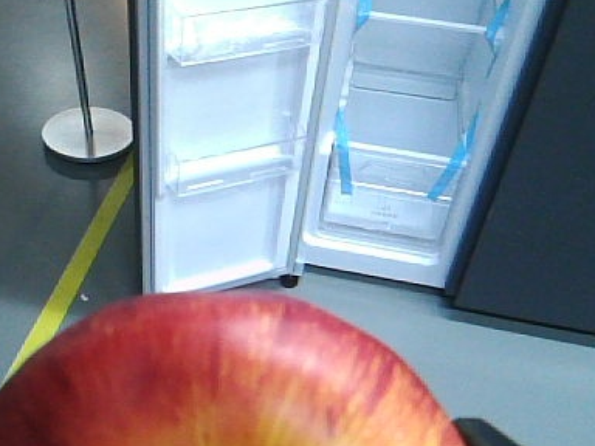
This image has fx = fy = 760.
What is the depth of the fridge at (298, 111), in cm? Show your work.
True size ≈ 73.4 cm
Opposite edges: (135, 111), (510, 111)
Size in the image = 510 - 135 = 375 px
Distance from the camera = focal length × true size / size in the image = 760 × 73.4 / 375 = 148.8 cm
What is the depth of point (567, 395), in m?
1.64
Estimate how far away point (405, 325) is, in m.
1.77
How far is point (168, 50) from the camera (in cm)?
126.4
